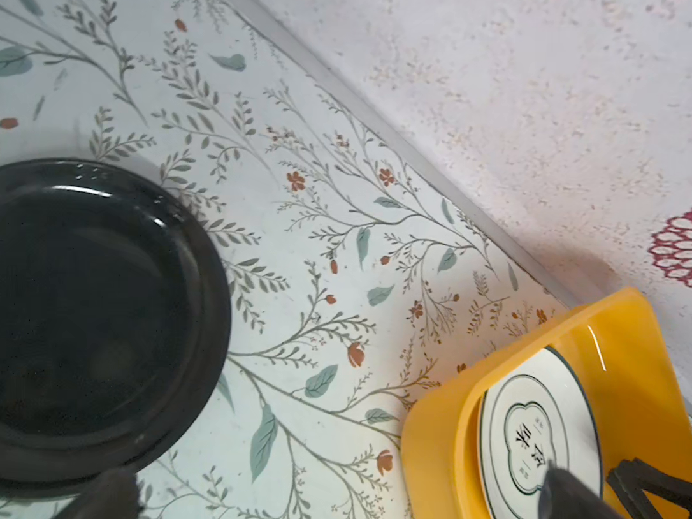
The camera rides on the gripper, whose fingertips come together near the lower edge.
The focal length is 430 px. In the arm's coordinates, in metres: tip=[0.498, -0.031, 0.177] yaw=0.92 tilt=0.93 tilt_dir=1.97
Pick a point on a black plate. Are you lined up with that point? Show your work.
Black plate: pixel (48, 319)
Spot straight below the gripper: (163, 438)
Offset right in the image ≈ -0.057 m
Offset up in the image ≈ 0.053 m
Image right, in the arm's axes = (cos(yaw), sin(yaw)) = (cos(0.92), sin(0.92)) = (0.606, 0.796)
Image up, in the arm's axes = (-sin(yaw), cos(yaw)) = (-0.796, 0.606)
Move = offset right × image right + offset up × image up = -0.057 × (0.606, 0.796) + 0.053 × (-0.796, 0.606) = (-0.077, -0.013) m
Target = tip + move = (0.498, -0.031) + (-0.077, -0.013) = (0.421, -0.044) m
Distance to move = √((-0.077)² + (-0.013)²) = 0.078 m
Lined up (within 0.02 m)? 0.078 ≥ 0.02, so no
